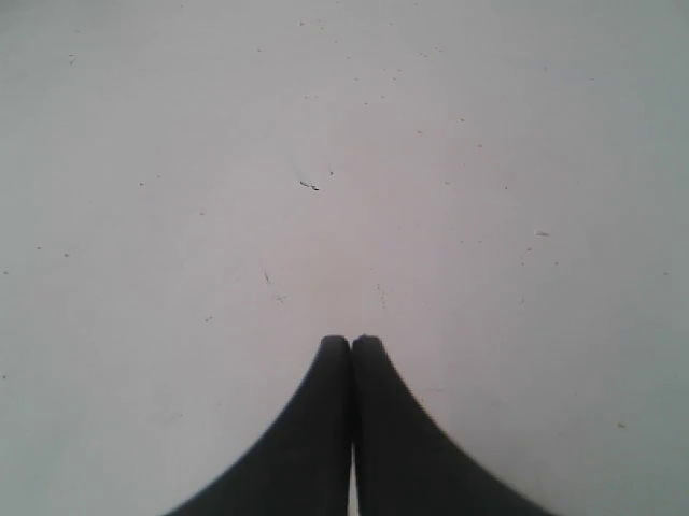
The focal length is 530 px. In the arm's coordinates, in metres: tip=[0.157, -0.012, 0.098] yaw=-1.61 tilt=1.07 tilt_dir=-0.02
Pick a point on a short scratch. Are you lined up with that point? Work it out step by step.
Short scratch: pixel (310, 186)
Spot straight below the gripper: (355, 506)
Gap right in the image ≈ -0.024 m
Gap up in the image ≈ 0.175 m
Image right, in the arm's axes = (cos(yaw), sin(yaw)) = (cos(-1.61), sin(-1.61)) = (-0.039, -0.999)
Image up, in the arm's axes = (-sin(yaw), cos(yaw)) = (0.999, -0.039)
Move = gap right · image right + gap up · image up = -0.024 · (-0.039, -0.999) + 0.175 · (0.999, -0.039) = (0.176, 0.017) m
New position = tip + move = (0.157, -0.012) + (0.176, 0.017) = (0.333, 0.005) m
Distance to move = √(0.176² + 0.017²) = 0.177 m
Lined up (within 0.02 m)? 0.177 ≥ 0.02, so no
